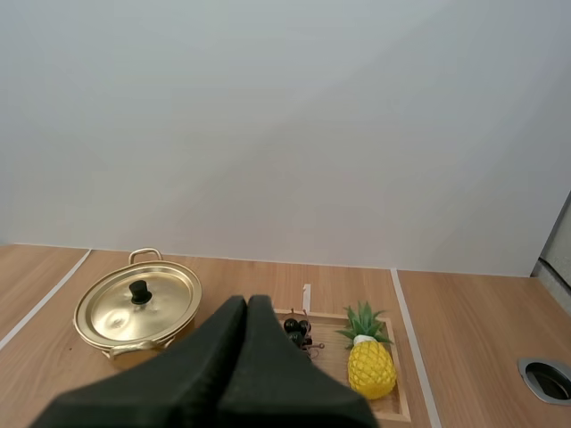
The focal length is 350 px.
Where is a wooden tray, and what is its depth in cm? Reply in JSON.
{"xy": [389, 409], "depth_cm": 42.3}
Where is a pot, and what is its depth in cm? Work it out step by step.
Pixel: (141, 307)
Endpoints: (93, 346), (187, 269)
Apparent size = √((187 − 93)² + (346 − 269)²) = 122 px
Actual size ≈ 16.5 cm
Distance from the camera = focal length × actual size ÷ apparent size = 350 × 16.5 ÷ 122 = 47.3 cm
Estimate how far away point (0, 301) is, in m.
0.588
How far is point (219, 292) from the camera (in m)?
0.612
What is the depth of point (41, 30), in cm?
50.1
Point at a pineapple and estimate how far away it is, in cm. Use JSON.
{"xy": [371, 367], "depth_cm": 41.1}
